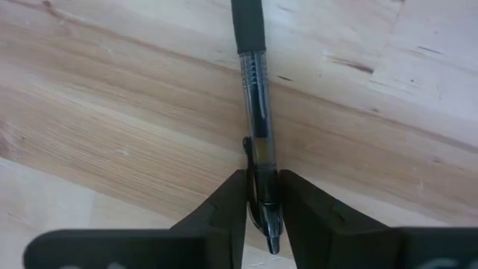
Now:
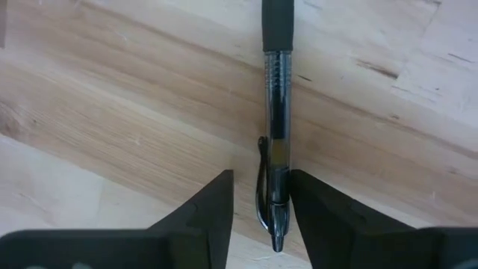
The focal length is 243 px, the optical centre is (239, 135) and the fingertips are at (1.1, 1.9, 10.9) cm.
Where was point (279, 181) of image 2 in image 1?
[267, 180]
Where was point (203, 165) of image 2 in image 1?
[192, 170]
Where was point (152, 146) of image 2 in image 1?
[140, 155]
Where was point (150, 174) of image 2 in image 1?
[140, 184]
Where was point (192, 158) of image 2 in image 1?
[180, 165]
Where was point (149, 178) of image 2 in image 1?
[139, 188]
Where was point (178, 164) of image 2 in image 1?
[167, 172]
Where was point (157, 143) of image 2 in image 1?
[145, 152]
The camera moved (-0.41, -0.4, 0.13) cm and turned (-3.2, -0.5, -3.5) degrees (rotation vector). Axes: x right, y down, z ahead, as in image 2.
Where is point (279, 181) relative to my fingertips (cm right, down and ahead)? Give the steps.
In image 1: (267, 180)
Lens distortion: small
With the camera's turn undone = (267, 180) rotated by (3.2, 0.5, 3.5) degrees = (267, 168)
Parallax in y = 168 − 181 = -13 px
Pixels from centre = 168 − 135 = 33 px
Depth = (focal length × move down − pixels from centre × move ahead) ÷ parallax = (243 × (-0.4) − 33 × 0.13) ÷ (-13) = (-97.2 − 4.29) ÷ (-13) = -101.49 ÷ (-13) = 7.8 cm
Right of the camera = (x − centre x) × depth ÷ focal length = (279 − 239) × 7.8 ÷ 243 = 1.3 cm
Down from the camera = (y − centre y) × depth ÷ focal length = (181 − 135) × 7.8 ÷ 243 = 1.5 cm
From the fingertips = (right, down, depth) − fingertips = (1.3, 1.5, 7.8) − (1.1, 1.9, 10.9) = (0.2, -0.4, -3.1) cm
Between the fingers? maybe
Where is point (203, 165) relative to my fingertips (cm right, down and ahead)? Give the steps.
In image 1: (192, 170)
Lens distortion: small
With the camera's turn undone = (192, 170) rotated by (3.2, 0.5, 3.5) degrees = (193, 153)
Parallax in y = 153 − 165 = -12 px
Pixels from centre = 153 − 135 = 18 px
Depth = (focal length × move down − pixels from centre × move ahead) ÷ parallax = (243 × (-0.4) − 18 × 0.13) ÷ (-12) = (-97.2 − 2.34) ÷ (-12) = -99.54 ÷ (-12) = 8.3 cm
Right of the camera = (x − centre x) × depth ÷ focal length = (203 − 239) × 8.3 ÷ 243 = -1.2 cm
Down from the camera = (y − centre y) × depth ÷ focal length = (165 − 135) × 8.3 ÷ 243 = 1.0 cm
From the fingertips = (right, down, depth) − fingertips = (-1.2, 1.0, 8.3) − (1.1, 1.9, 10.9) = (-2.3, -0.9, -2.6) cm
Between the fingers? maybe
